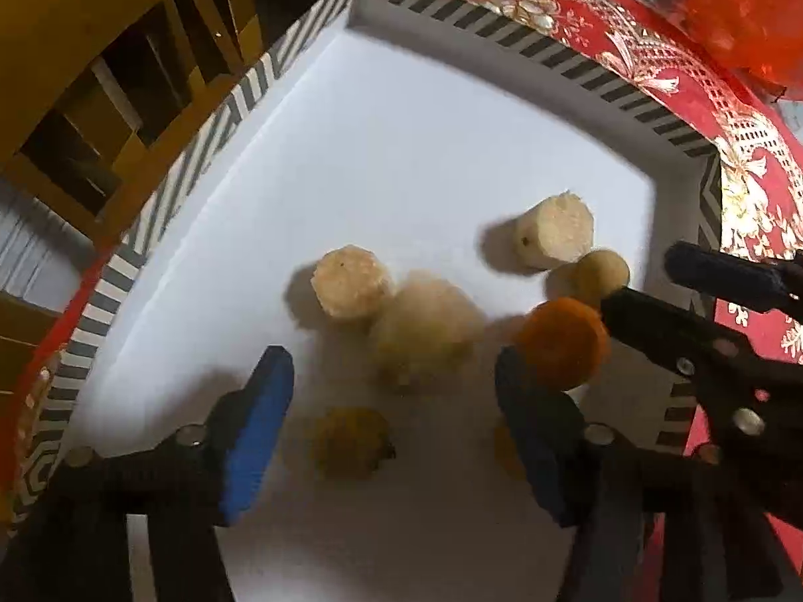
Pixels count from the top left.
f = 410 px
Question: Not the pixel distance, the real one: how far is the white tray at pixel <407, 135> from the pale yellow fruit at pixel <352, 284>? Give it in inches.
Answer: About 3.2 in apart.

